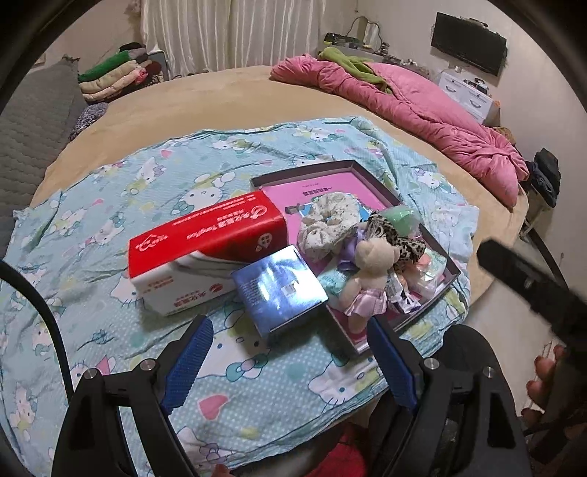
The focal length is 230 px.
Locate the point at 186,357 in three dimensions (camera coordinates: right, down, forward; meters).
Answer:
(-0.045, 0.043, 0.082)

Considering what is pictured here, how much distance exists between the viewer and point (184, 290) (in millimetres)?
223

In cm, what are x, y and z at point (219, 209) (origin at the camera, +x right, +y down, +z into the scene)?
(-8.1, -5.4, 24.1)

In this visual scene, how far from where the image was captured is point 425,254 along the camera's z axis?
0.280m

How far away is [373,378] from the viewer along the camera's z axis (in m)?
0.230

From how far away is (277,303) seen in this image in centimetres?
21.0

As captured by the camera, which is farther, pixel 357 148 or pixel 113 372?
pixel 357 148

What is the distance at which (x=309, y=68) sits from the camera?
31.25 inches

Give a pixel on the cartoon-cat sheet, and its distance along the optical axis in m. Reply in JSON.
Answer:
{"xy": [147, 184], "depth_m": 0.393}

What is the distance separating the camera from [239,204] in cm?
24.6

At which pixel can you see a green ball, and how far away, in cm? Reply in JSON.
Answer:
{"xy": [402, 218], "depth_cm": 26.8}

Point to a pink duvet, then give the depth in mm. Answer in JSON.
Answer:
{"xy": [422, 106], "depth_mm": 645}

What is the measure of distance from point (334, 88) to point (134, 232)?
977mm

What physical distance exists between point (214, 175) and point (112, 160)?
36.1 centimetres

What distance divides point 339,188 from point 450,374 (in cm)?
38.4

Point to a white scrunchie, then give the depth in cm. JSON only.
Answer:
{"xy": [328, 224], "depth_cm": 26.1}

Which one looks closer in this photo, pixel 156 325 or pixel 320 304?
pixel 320 304

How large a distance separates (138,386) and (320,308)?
0.612ft

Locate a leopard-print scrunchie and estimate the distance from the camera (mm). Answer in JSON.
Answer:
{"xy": [396, 239], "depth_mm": 236}

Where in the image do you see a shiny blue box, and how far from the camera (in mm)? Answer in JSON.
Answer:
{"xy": [279, 290], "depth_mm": 217}

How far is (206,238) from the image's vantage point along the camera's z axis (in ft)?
0.702

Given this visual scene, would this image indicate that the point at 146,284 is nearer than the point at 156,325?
Yes

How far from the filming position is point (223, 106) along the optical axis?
2.138 ft
